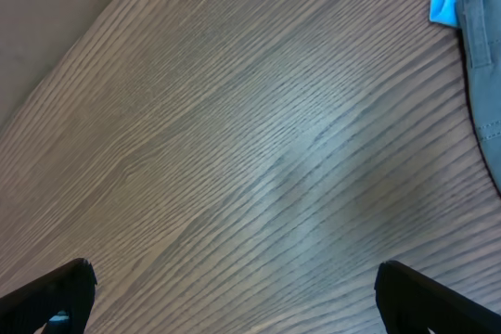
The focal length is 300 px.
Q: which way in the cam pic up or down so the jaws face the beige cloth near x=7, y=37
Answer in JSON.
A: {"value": "up"}
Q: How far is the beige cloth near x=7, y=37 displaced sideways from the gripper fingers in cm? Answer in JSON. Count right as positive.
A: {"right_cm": -23.5}
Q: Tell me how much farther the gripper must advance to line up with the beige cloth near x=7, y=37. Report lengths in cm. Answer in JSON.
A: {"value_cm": 25.9}
